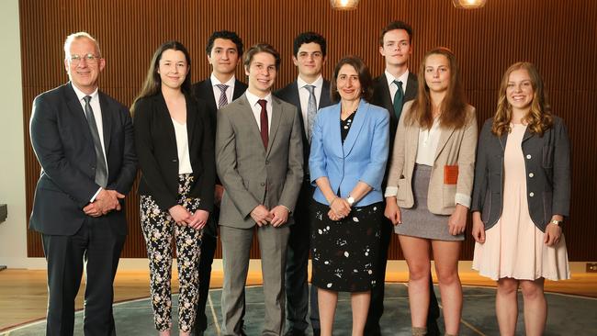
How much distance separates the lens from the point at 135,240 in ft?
20.4

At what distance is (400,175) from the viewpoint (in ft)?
12.0

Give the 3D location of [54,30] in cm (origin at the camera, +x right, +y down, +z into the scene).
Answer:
(-212, -119, 602)

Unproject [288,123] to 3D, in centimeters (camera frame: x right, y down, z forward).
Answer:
(-5, -24, 378)

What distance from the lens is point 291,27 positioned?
6.06 m

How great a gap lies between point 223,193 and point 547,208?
1682 mm

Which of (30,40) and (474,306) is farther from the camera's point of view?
(30,40)

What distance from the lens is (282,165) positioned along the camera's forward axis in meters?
3.76

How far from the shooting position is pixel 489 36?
6.03 meters

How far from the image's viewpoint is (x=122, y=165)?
11.6 ft

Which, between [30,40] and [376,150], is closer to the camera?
[376,150]

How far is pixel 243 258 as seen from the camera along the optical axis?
3766 millimetres

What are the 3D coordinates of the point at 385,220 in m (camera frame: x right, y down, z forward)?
(0.49, 0.30, 3.94)

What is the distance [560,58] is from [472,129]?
297 centimetres

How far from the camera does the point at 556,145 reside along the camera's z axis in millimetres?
3430

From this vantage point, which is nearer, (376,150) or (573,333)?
(376,150)

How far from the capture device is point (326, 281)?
3.63m

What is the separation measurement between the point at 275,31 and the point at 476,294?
9.07 ft

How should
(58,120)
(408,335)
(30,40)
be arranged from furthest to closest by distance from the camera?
(30,40) > (408,335) > (58,120)

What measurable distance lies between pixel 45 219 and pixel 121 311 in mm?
1595

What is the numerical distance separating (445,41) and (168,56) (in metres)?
3.22

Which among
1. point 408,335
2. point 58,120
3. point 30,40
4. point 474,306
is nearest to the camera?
point 58,120

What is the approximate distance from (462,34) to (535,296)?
123 inches
